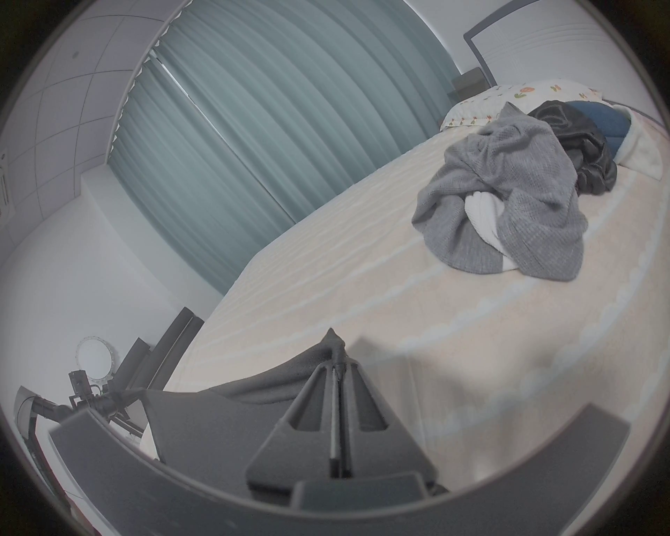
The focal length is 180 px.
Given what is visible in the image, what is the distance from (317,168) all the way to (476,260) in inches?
52.68

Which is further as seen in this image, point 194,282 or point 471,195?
point 194,282

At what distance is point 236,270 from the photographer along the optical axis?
2.005 meters

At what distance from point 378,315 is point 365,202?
46.3 centimetres

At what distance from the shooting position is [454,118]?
2.008 feet

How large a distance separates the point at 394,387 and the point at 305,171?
143.7cm

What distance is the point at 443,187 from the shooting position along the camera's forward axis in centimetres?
21.0

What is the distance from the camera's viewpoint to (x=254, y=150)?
1.205 metres

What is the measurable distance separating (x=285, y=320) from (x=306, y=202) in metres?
1.250

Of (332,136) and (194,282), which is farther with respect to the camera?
(194,282)

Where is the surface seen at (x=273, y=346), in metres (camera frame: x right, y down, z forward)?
(-0.109, 0.139, 0.298)

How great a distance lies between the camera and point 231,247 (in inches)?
70.89

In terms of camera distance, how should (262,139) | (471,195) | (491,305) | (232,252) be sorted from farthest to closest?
(232,252) → (262,139) → (471,195) → (491,305)

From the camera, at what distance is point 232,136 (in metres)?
1.136

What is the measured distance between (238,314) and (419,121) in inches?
60.91

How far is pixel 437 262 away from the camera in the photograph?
0.206m

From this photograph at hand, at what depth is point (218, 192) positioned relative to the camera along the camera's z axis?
1.440m

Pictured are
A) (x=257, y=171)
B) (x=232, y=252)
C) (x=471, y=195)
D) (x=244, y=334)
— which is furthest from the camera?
(x=232, y=252)

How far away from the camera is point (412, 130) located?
100.8 cm

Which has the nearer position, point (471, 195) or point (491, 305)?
point (491, 305)

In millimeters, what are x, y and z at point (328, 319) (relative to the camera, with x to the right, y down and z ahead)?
(-9, 76, 260)

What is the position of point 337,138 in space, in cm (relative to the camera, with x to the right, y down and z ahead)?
(1.8, -91.4, 110.8)

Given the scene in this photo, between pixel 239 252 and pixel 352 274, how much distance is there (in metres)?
1.857
